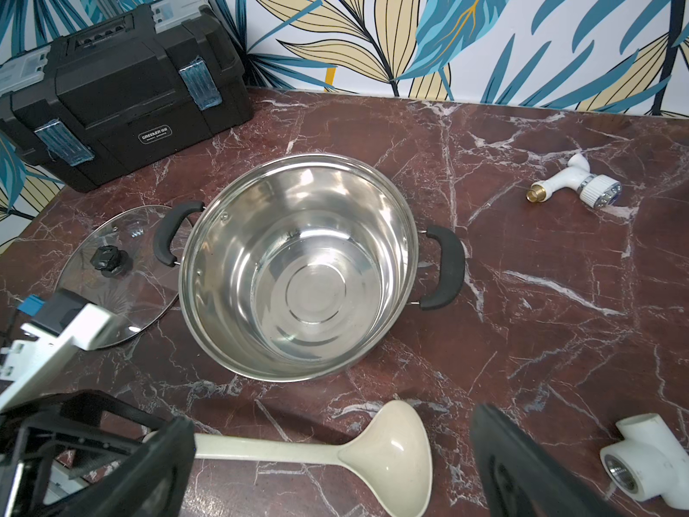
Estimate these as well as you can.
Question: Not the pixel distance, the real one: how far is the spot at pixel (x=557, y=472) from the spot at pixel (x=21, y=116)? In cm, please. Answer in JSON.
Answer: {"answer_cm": 72.4}

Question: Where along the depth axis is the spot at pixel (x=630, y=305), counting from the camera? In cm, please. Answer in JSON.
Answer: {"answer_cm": 36.1}

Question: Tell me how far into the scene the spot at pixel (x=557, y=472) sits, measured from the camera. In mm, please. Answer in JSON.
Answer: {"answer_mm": 66}

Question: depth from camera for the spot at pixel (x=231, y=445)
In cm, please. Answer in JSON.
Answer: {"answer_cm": 29.4}

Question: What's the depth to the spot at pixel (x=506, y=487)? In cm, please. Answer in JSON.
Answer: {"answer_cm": 8.3}

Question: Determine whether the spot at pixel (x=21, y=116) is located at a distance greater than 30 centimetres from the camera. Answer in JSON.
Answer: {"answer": true}

